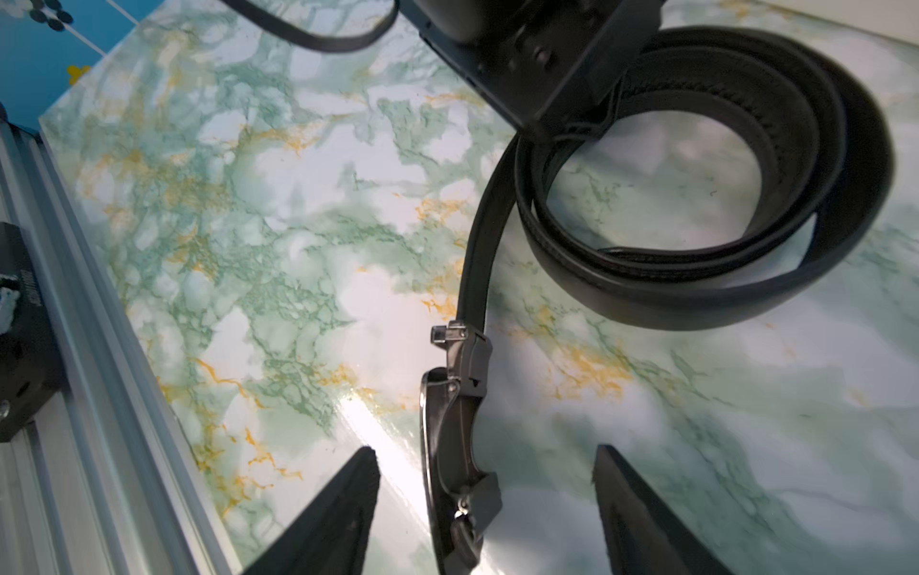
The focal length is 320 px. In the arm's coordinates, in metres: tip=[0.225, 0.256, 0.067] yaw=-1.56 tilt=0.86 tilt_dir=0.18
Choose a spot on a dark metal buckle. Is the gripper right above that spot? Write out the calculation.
Dark metal buckle: pixel (464, 494)
Where the gripper would land: (501, 448)
Offset right in the picture ≈ -0.009 m
Offset up in the picture ≈ -0.012 m
Picture right, in the arm's axes = (cos(yaw), sin(yaw)) = (cos(-1.56), sin(-1.56)) = (0.011, -1.000)
Picture up, in the arm's axes = (-sin(yaw), cos(yaw)) = (1.000, 0.011)
Move = offset right × picture right + offset up × picture up = -0.009 × (0.011, -1.000) + (-0.012) × (1.000, 0.011) = (-0.012, 0.009) m
Target = tip + move = (0.225, 0.256) + (-0.012, 0.009) = (0.213, 0.265) m
Distance to move = √((-0.012)² + 0.009²) = 0.015 m
Lined up (within 0.02 m)? 0.015 < 0.02, so yes
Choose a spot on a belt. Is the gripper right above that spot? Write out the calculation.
Belt: pixel (748, 78)
Where the gripper would land: (501, 448)
Offset right in the picture ≈ 0.122 m
Offset up in the picture ≈ 0.150 m
Picture right, in the arm's axes = (cos(yaw), sin(yaw)) = (cos(-1.56), sin(-1.56)) = (0.011, -1.000)
Picture up, in the arm's axes = (-sin(yaw), cos(yaw)) = (1.000, 0.011)
Move = offset right × picture right + offset up × picture up = 0.122 × (0.011, -1.000) + 0.150 × (1.000, 0.011) = (0.151, -0.120) m
Target = tip + move = (0.225, 0.256) + (0.151, -0.120) = (0.376, 0.136) m
Distance to move = √(0.151² + (-0.120)²) = 0.193 m
Lined up (within 0.02 m)? 0.193 ≥ 0.02, so no
